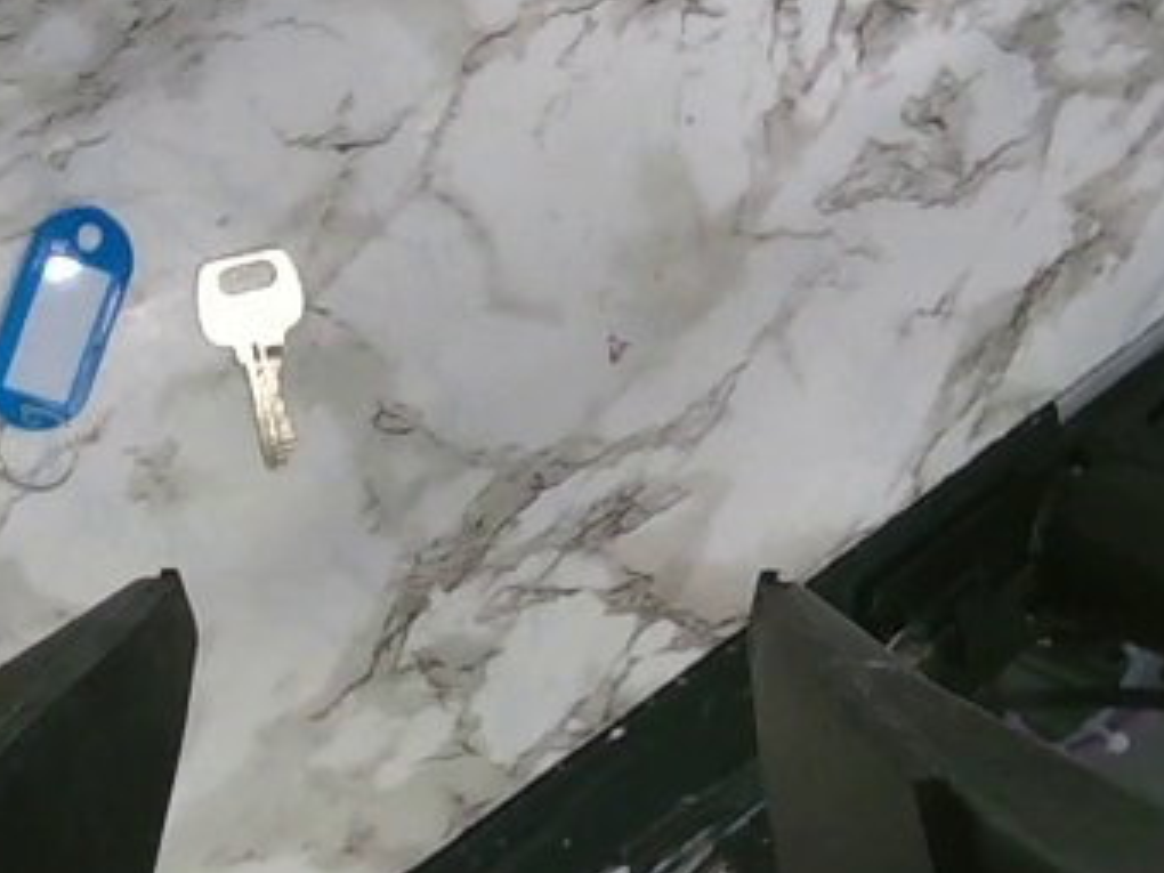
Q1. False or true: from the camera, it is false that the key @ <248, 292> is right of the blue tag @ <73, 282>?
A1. false

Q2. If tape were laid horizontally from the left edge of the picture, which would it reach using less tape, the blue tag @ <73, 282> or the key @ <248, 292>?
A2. the blue tag

